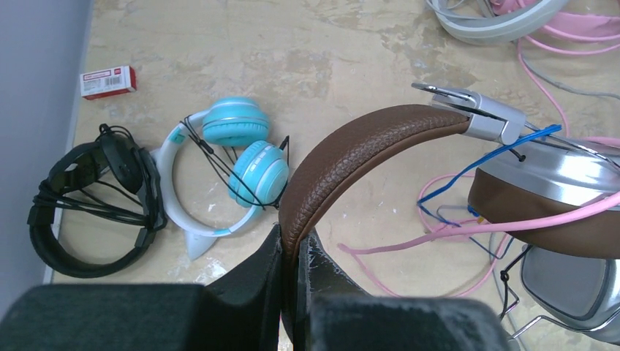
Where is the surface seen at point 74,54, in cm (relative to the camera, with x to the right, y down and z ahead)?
(-39.3, -20.3, 50.8)

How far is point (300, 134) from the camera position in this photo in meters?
0.47

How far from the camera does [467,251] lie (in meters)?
0.44

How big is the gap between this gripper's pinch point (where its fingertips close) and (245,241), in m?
0.31

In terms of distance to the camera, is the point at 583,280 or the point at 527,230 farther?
the point at 583,280

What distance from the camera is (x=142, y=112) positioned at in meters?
0.48

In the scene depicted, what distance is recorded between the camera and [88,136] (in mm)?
474

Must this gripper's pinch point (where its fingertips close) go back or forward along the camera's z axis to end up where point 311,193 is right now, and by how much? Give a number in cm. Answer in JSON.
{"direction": "back", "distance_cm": 3.7}

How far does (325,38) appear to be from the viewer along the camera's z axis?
501 millimetres

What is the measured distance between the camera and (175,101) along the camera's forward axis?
0.48 metres

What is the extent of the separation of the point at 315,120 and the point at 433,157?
0.18 metres

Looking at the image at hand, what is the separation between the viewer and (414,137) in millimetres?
112

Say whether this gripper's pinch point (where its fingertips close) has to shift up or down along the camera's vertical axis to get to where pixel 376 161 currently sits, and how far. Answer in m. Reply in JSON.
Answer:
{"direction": "up", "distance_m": 0.031}

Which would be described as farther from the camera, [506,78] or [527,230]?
[506,78]

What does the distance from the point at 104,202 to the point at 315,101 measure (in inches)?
13.43

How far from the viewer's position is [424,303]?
3.3 centimetres

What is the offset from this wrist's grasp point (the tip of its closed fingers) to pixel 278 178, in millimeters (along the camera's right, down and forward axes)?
(-38, -26, 248)

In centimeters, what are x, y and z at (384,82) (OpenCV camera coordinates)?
(10.8, -14.8, 48.6)

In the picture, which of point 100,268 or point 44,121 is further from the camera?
point 44,121

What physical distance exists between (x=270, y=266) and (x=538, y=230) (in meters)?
0.13

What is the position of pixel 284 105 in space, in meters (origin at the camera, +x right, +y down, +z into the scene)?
(-0.047, -0.111, 0.480)

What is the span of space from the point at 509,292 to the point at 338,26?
1.537 ft

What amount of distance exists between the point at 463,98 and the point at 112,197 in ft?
1.60

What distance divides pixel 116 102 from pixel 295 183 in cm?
48.4

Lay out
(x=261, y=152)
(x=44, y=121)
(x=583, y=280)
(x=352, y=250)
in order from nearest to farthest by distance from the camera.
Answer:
(x=583, y=280)
(x=261, y=152)
(x=352, y=250)
(x=44, y=121)

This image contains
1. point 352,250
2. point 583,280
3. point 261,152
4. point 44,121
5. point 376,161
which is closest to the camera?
point 376,161

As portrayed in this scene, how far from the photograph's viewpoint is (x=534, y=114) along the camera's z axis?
47.5cm
